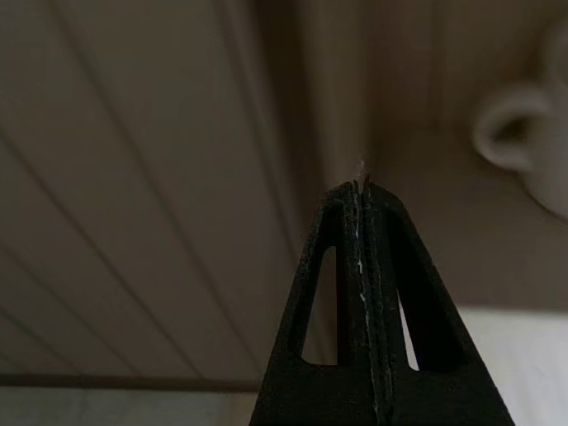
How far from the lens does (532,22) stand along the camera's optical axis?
1.122 ft

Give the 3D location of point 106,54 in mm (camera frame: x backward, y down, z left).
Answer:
(-404, -117, 131)

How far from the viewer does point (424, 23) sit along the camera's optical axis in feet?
1.167

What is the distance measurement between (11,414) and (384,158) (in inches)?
42.51

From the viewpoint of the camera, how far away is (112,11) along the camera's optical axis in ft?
1.225

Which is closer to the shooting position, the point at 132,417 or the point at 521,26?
the point at 521,26

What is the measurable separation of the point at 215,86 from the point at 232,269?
0.278 m

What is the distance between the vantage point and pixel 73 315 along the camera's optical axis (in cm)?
82.2

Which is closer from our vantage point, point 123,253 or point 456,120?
point 456,120

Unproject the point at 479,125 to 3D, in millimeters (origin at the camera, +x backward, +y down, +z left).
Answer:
(-333, -55, -123)

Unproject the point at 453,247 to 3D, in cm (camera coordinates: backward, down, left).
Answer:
(-34.5, 2.3, -11.1)

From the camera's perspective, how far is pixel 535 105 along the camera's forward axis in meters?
0.303

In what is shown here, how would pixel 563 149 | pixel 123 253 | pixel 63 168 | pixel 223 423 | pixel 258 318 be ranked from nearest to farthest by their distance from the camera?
pixel 563 149
pixel 63 168
pixel 123 253
pixel 258 318
pixel 223 423

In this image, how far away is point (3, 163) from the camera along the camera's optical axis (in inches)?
20.74

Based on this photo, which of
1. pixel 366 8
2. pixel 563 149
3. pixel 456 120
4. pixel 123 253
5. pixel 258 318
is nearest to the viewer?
pixel 563 149

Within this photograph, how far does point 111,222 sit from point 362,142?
1.007 ft

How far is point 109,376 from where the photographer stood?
3.441 ft

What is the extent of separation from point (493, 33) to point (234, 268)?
0.394 metres

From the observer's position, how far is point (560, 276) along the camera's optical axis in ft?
1.046

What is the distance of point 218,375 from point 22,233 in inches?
18.75

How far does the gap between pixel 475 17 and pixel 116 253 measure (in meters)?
0.472

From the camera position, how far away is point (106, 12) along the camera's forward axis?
375mm
